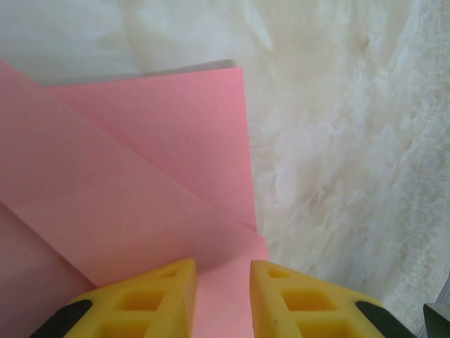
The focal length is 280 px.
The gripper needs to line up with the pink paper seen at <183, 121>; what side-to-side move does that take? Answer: 1.2 centimetres left to line up with the pink paper seen at <183, 121>.
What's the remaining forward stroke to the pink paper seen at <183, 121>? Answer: 1.2 centimetres more.
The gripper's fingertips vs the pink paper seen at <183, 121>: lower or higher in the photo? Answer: The gripper's fingertips are lower in the photo.
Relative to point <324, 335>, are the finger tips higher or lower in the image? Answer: In the image, the finger tips appear higher than point <324, 335>.
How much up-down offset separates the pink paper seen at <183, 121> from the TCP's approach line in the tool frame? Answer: I'd say 4.9 centimetres up.
